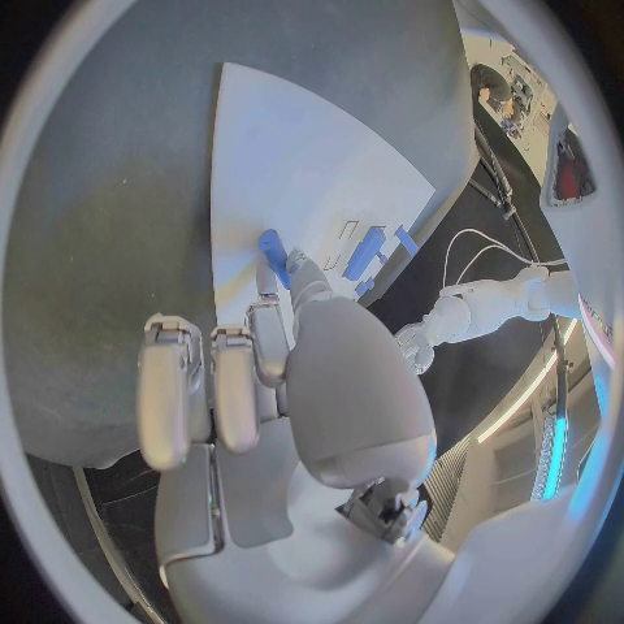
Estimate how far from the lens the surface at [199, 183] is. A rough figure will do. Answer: 7 centimeters
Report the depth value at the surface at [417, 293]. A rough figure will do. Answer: 70 centimeters
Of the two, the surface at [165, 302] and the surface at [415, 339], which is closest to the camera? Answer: the surface at [165, 302]
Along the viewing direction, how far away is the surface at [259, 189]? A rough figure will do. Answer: 9 centimeters
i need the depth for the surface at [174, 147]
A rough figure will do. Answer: 5 centimeters
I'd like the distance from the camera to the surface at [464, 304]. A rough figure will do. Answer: 30 centimeters
